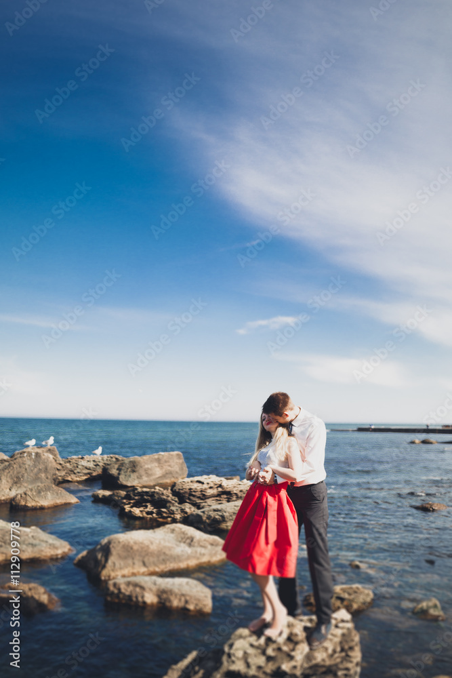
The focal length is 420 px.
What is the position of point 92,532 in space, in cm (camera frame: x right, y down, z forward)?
(-371, 538, 1159)

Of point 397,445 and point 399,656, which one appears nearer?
point 399,656

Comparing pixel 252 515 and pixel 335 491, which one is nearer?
pixel 252 515

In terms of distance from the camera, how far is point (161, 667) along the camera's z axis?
214 inches

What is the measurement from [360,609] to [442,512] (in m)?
9.64

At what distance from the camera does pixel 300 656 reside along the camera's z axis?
434 cm

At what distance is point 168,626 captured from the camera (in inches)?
250

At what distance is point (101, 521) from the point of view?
42.1 feet

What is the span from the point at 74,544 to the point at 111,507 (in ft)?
14.4

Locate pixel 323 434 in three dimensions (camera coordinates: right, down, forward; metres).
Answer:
(1.20, 1.17, 5.11)

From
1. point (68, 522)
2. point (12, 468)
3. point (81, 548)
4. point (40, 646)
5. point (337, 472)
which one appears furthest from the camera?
point (337, 472)

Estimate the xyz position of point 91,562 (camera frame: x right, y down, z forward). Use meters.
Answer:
(-2.75, 4.56, 8.50)

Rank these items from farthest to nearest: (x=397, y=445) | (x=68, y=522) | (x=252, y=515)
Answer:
(x=397, y=445) → (x=68, y=522) → (x=252, y=515)

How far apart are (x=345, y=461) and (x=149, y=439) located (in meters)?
32.8

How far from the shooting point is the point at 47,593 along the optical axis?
7211mm

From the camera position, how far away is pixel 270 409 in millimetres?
5000

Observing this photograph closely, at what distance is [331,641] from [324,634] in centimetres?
14

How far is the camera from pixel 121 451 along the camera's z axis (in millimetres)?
39094

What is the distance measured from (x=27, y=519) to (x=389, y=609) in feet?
34.3

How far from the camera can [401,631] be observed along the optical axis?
6285mm

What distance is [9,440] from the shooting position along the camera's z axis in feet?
161

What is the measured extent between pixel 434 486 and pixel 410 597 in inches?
608

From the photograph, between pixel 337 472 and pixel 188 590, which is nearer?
pixel 188 590
